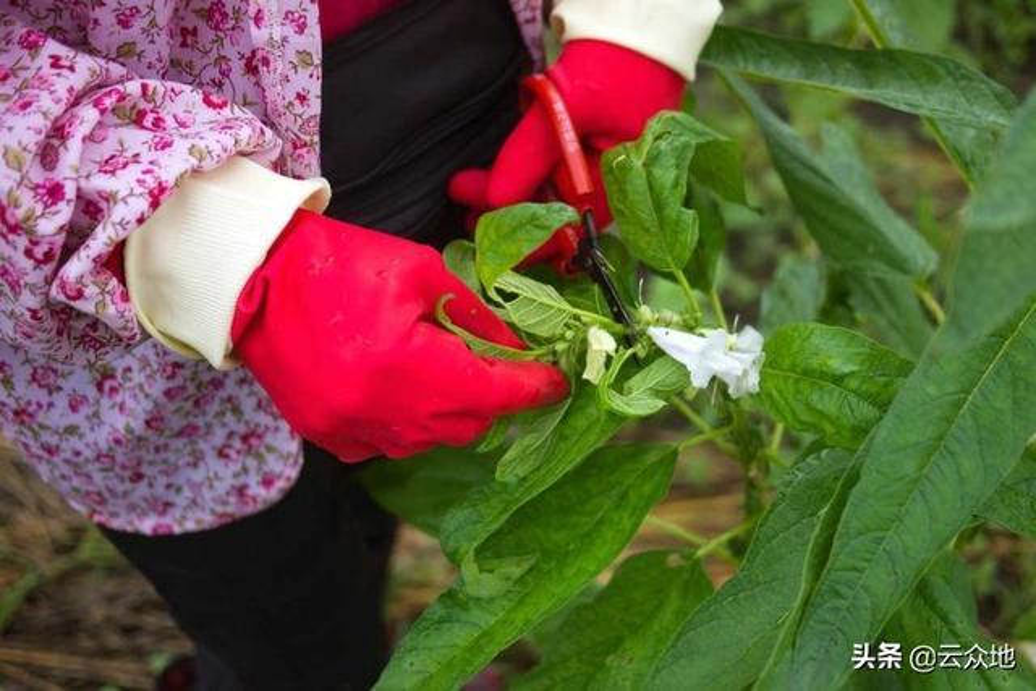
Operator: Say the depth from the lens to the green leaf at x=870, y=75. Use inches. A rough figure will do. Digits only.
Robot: 39
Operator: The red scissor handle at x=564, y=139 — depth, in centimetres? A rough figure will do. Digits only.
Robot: 98
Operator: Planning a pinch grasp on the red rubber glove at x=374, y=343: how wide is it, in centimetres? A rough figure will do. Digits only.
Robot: 10
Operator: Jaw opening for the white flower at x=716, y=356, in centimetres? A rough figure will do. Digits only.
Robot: 3
